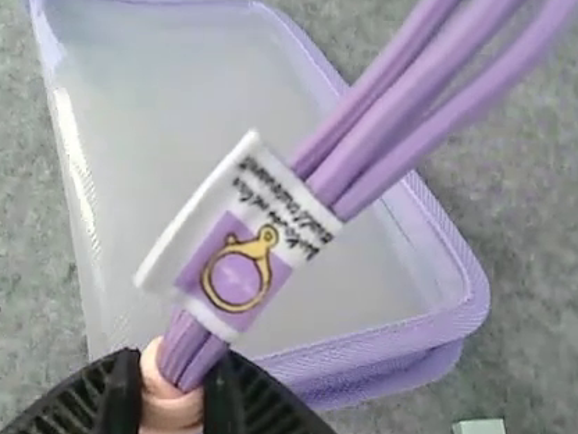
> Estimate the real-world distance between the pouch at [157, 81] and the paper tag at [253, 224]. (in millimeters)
approx. 234 mm
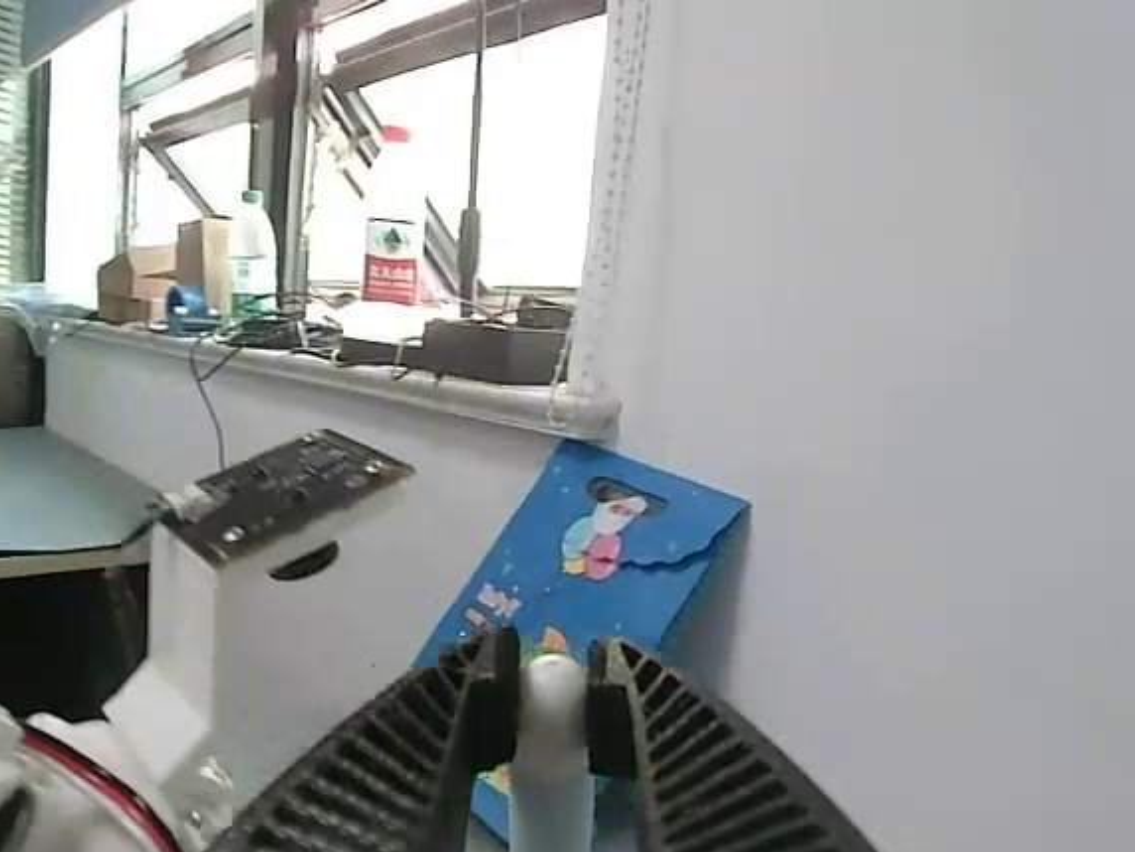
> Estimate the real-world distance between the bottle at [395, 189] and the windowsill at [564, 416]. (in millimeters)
approx. 451 mm
